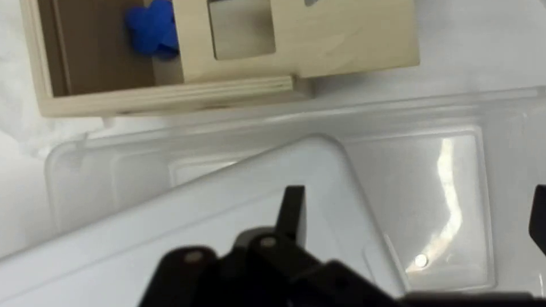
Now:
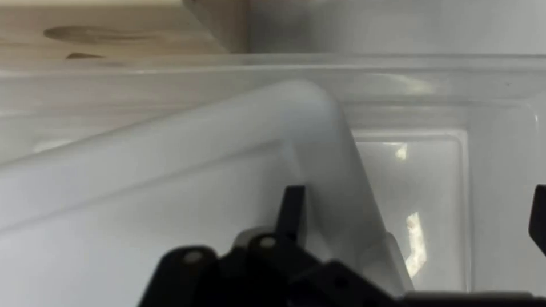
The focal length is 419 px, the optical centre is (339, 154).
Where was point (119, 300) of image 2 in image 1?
hidden
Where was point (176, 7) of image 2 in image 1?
[287, 90]
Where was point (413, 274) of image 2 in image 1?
[447, 237]
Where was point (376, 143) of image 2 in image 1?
[413, 140]
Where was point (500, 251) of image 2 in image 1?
[513, 216]
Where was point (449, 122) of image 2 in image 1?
[467, 121]
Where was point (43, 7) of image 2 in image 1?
[216, 98]
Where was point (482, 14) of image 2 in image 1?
[487, 34]
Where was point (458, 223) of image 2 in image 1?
[479, 196]
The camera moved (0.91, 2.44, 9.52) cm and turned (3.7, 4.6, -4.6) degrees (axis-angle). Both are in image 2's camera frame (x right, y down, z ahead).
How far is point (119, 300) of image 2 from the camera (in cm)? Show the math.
In image 1: hidden, so can't triangulate
Depth by eye ≈ 15.7 cm
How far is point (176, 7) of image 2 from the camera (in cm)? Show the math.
In image 1: (287, 90)
Lens distortion: small
Corrected for the turn = (287, 90) rotated by (-3.7, -4.6, 4.6) degrees = (257, 111)
Disparity in y = 111 - 7 = 104 px
Pixels from centre = 111 - 154 = -43 px
Depth = (focal length · move down - pixels from centre · move ahead) / disparity = (419 · 2.44 - (-43) · 9.52) / 104 = (1022.36 - (-409.36)) / 104 = 1431.72 / 104 = 13.8 cm
